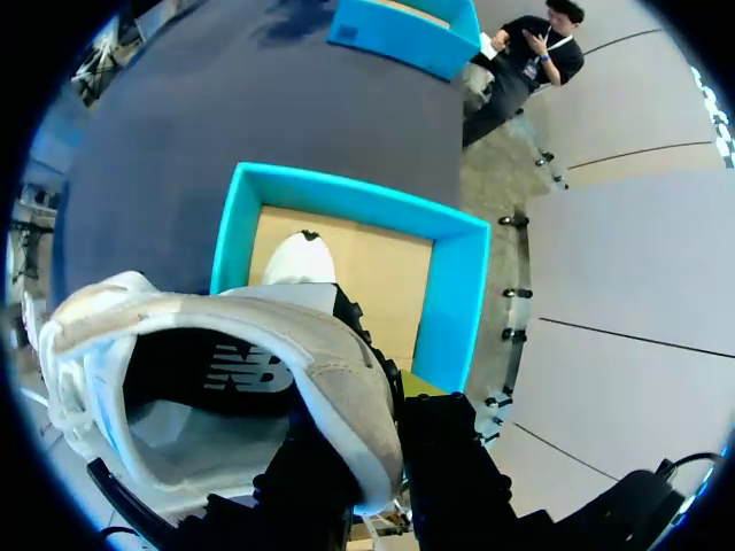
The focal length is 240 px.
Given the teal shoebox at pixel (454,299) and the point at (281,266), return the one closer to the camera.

point at (281,266)

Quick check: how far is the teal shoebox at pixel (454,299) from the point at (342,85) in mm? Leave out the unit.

433

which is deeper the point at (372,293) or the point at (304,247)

point at (372,293)

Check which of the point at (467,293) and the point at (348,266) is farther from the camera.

point at (348,266)

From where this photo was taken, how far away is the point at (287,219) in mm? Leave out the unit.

330

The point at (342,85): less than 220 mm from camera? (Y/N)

N

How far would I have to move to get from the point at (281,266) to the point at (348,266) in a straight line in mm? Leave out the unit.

116

